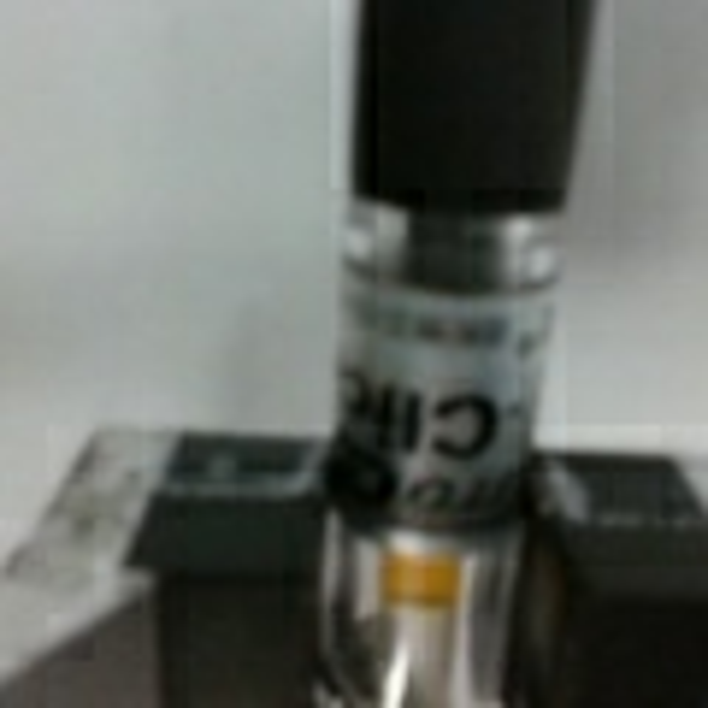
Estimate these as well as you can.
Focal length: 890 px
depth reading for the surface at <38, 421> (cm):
10.2
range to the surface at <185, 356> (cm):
9.8
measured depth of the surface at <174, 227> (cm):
9.2
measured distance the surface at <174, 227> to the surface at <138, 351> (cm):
1.4
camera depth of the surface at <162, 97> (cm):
8.8
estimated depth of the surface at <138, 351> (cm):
9.7
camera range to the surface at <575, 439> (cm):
10.1
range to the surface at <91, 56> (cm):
8.6
